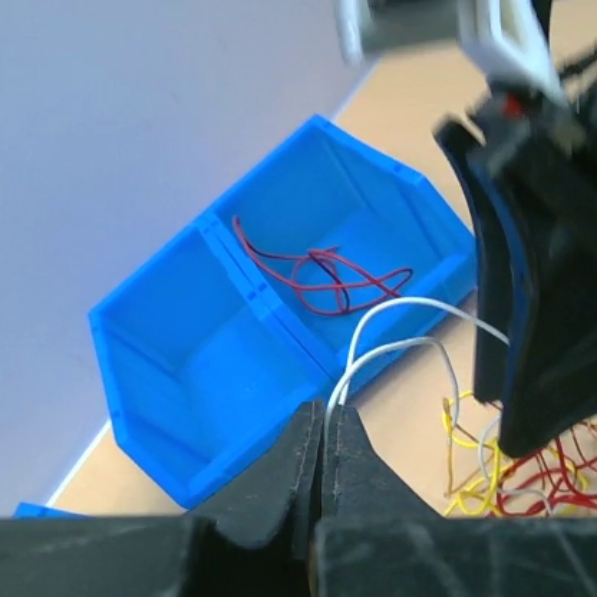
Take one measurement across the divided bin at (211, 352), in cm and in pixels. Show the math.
Actual span ≈ 29.7 cm
Edge pixels: (118, 441), (423, 177)
Span in the image = √((423 − 118)² + (441 − 177)²) = 403 px
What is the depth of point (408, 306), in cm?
43.0
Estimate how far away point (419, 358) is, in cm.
46.4
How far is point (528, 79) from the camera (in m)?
0.162
